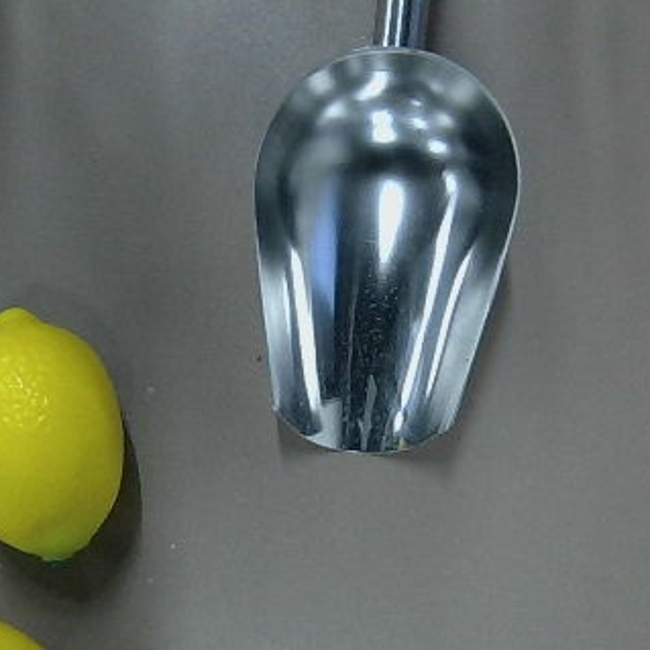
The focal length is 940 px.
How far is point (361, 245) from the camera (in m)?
0.35
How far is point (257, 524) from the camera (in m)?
0.39
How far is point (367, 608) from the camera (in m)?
0.38
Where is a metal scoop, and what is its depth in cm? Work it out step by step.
Location: (386, 257)
Endpoints: (255, 202), (516, 202)
Apparent size = 516 - 255 = 261 px
True size ≈ 9.8 cm
Distance from the camera = focal length × true size / apparent size = 940 × 9.8 / 261 = 35.3 cm
